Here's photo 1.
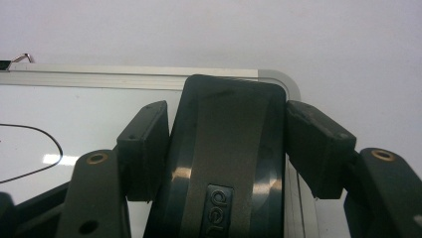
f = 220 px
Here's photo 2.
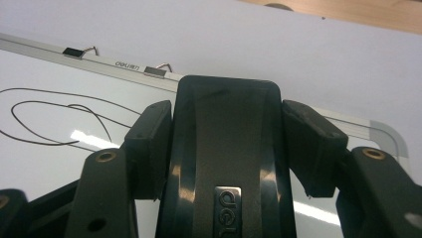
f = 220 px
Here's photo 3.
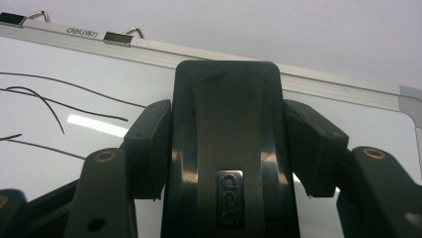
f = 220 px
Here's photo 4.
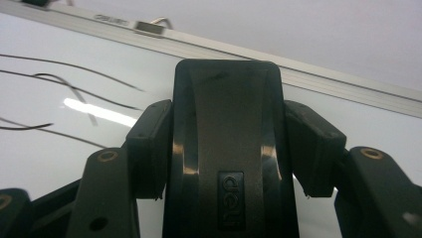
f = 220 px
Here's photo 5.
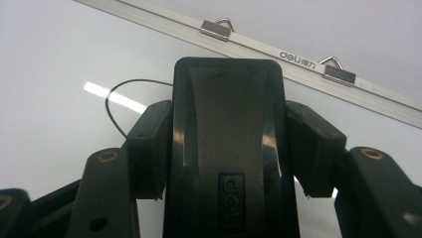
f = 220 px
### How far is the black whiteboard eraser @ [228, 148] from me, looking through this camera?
8.2 cm

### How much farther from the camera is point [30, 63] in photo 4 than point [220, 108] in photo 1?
4.3 cm

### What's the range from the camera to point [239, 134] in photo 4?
8.5 cm

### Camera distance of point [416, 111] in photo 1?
14.0 cm

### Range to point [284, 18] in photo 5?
15.5 cm

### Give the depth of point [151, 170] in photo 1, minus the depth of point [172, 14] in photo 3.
-9.4 cm

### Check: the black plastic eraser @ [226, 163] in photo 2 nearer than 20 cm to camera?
yes

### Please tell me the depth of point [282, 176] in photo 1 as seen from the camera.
7.8 cm

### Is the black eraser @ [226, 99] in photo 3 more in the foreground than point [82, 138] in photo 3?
yes

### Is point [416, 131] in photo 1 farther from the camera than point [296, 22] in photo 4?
no

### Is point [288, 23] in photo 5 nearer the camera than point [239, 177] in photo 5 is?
no

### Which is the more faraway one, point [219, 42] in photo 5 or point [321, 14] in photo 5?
point [321, 14] in photo 5

